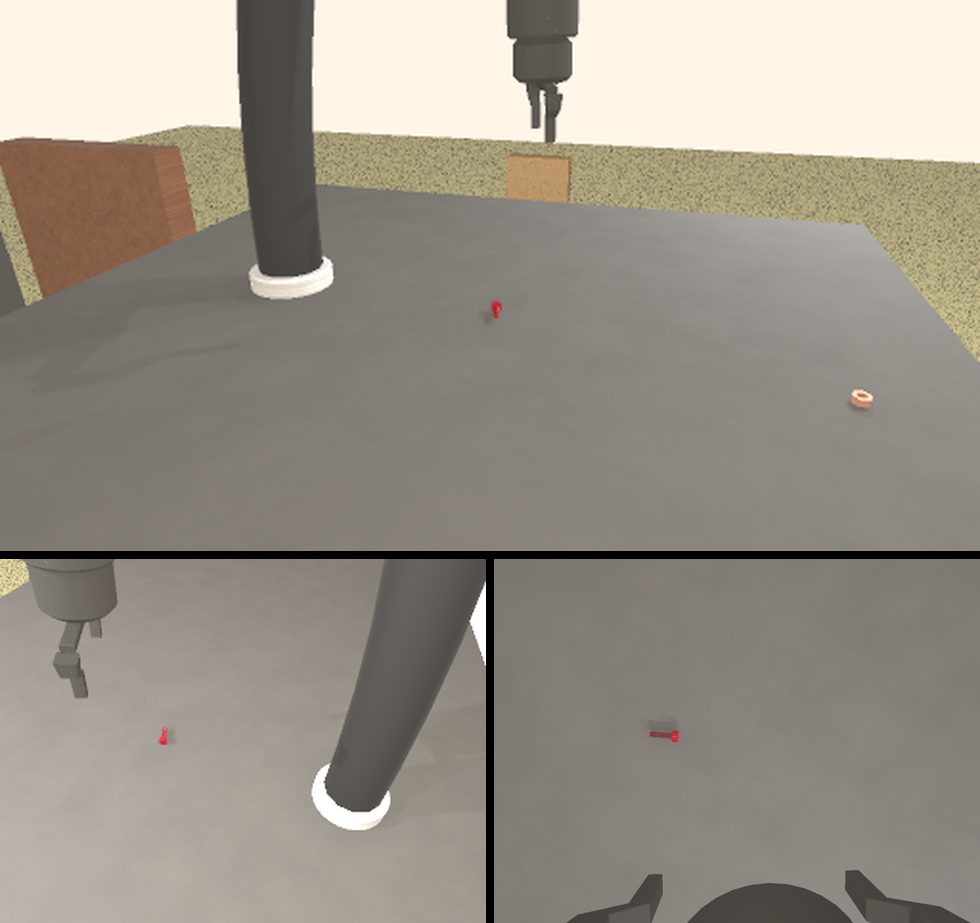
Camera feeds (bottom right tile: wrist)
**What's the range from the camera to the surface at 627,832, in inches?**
roughly 12.5 in

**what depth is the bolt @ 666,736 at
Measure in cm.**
roughly 30.1 cm

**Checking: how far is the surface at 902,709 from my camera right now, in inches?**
roughly 12.2 in

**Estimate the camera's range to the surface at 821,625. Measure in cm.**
roughly 30.1 cm

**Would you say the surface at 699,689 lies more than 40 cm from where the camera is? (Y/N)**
N

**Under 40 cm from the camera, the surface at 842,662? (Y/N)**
Y

